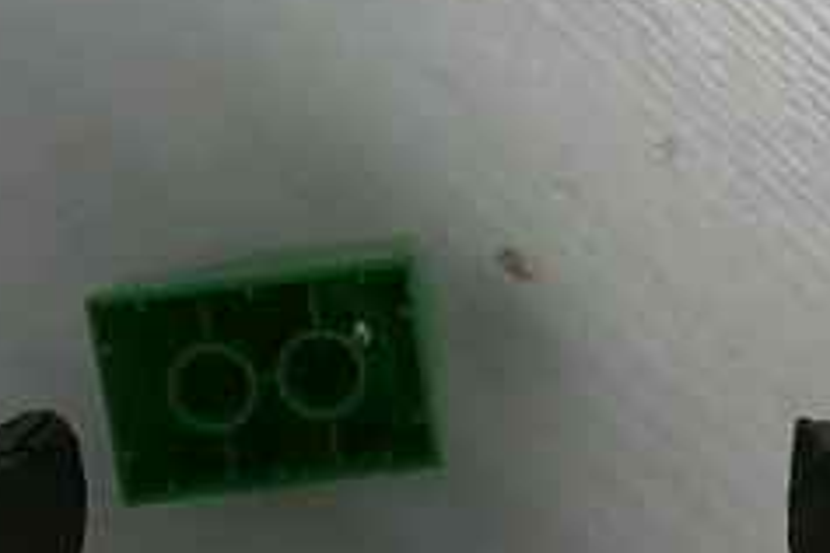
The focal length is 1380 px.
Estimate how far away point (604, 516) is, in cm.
22.6
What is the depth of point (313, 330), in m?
0.198
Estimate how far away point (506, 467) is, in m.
0.224
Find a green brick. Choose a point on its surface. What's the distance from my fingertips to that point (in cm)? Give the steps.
Where the fingertips would meet: at (428, 451), depth ≈ 14.9 cm
Green brick: at (250, 379), depth ≈ 19.9 cm
Forward = object depth - fingertip depth = 19.9 - 14.9 = 5.0 cm
Right of the fingertips ≈ -2.8 cm
Down from the fingertips ≈ -0.5 cm
Distance = √(forward² + right² + down²) = √(5.0² + (-2.8)² + (-0.5)²) = 5.8 cm
